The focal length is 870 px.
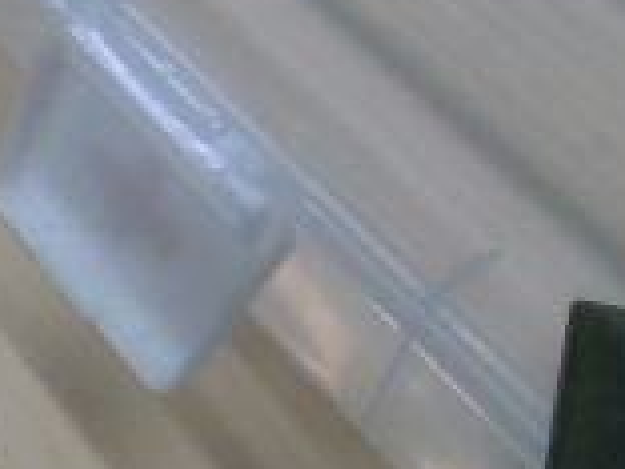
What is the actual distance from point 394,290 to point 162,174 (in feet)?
0.168

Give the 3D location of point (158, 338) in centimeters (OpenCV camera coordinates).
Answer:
(-3.2, 2.2, 17.8)

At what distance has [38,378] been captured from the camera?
230 mm

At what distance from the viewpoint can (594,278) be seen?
0.839 ft

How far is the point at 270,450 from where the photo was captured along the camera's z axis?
0.746 ft

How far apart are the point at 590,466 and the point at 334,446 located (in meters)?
0.137

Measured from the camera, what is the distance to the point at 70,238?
0.615 feet

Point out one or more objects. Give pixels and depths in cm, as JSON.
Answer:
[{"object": "latch", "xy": [138, 222], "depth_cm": 17.7}]

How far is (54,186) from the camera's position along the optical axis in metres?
0.190

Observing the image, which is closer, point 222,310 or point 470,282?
point 222,310

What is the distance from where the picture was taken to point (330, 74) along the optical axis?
0.909 feet

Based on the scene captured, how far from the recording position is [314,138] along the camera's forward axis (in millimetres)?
267

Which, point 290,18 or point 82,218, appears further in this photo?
point 290,18

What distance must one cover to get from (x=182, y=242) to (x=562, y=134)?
0.483 ft

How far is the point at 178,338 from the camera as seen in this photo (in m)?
0.176

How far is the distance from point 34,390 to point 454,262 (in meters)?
0.123

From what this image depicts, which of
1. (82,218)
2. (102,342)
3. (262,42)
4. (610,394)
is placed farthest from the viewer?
(262,42)

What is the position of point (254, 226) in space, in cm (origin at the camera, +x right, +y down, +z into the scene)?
(-1.1, -0.1, 15.3)
